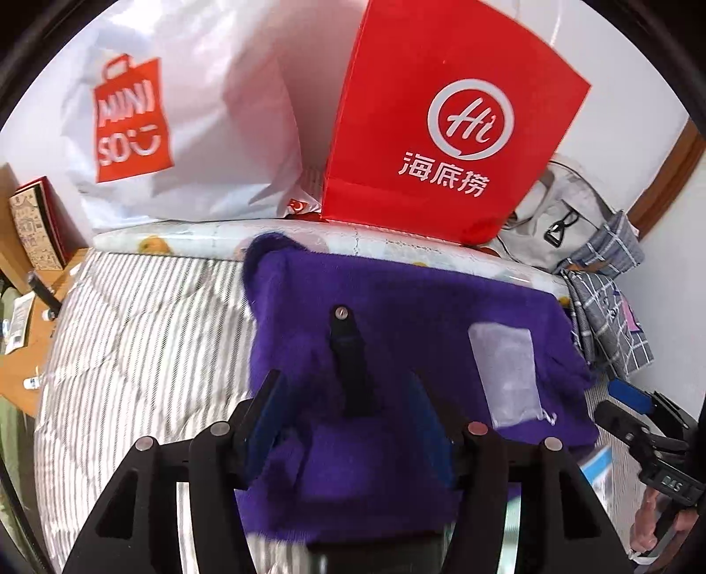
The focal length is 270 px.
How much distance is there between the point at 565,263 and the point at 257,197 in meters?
0.414

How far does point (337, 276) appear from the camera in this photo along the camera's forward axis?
8.70 inches

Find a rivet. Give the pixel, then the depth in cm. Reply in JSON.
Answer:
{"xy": [341, 313], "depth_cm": 22.5}

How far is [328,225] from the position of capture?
0.781 ft

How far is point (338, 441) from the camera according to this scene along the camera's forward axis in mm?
174

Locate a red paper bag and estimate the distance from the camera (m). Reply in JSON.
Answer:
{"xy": [445, 119], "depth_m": 0.182}

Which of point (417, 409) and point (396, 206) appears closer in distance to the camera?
point (417, 409)

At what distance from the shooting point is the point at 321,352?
19.3 centimetres

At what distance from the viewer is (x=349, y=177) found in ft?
0.800

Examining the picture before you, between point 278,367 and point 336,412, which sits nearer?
point 278,367

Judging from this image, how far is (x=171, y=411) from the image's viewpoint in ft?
0.523

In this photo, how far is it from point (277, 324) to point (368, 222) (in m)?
0.167

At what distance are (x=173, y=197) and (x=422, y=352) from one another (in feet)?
0.810

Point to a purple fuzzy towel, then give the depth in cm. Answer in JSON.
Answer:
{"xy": [396, 317], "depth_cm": 23.5}

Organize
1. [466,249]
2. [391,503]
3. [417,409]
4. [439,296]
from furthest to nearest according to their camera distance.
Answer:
[466,249] → [439,296] → [391,503] → [417,409]

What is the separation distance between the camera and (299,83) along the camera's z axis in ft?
0.660

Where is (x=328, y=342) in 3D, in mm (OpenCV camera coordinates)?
(-15, 27, 203)

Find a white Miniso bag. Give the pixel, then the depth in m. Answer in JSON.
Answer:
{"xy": [176, 115], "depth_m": 0.116}

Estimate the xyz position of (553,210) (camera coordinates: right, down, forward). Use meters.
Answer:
(0.278, -0.131, 0.274)

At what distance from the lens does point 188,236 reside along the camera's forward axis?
203 millimetres

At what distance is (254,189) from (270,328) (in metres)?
0.125
